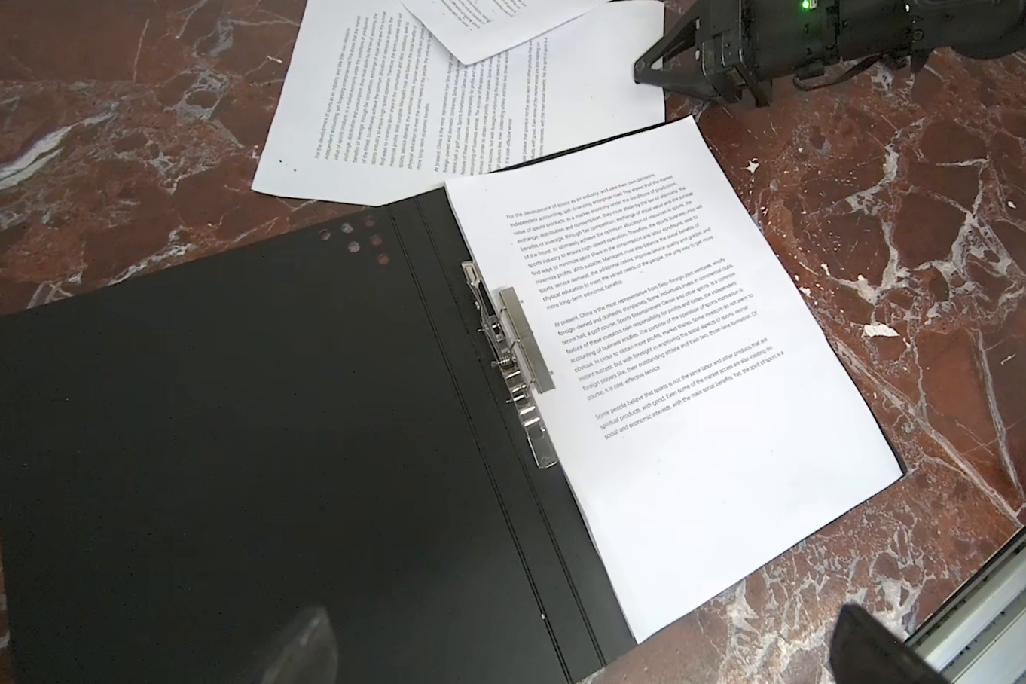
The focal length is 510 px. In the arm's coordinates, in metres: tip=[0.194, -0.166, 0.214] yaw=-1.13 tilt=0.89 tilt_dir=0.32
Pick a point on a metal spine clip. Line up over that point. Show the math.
Metal spine clip: pixel (520, 365)
Going straight down, the gripper lands at: (521, 606)
Error right in the image ≈ -0.006 m
Error up in the image ≈ 0.131 m
Image right, in the arm's axes = (cos(yaw), sin(yaw)) = (cos(-1.13), sin(-1.13)) = (0.427, -0.904)
Image up, in the arm's axes = (-sin(yaw), cos(yaw)) = (0.904, 0.427)
Move = error right · image right + error up · image up = -0.006 · (0.427, -0.904) + 0.131 · (0.904, 0.427) = (0.116, 0.061) m
Goal = tip + move = (0.194, -0.166) + (0.116, 0.061) = (0.310, -0.105) m
Distance to move = √(0.116² + 0.061²) = 0.131 m
Lined up before the move (within 0.02 m)? 0.131 ≥ 0.02, so no
